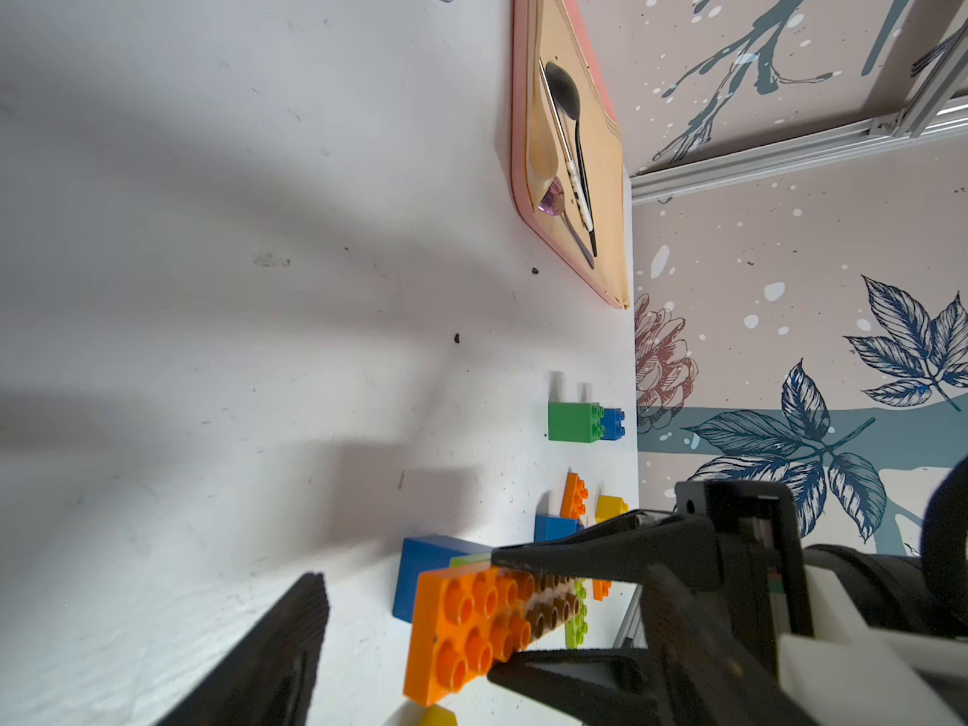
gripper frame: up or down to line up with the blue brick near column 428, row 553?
Move down.

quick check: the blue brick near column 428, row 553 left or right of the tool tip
My answer: left.

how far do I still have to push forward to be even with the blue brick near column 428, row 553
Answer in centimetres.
6.9 centimetres ahead.

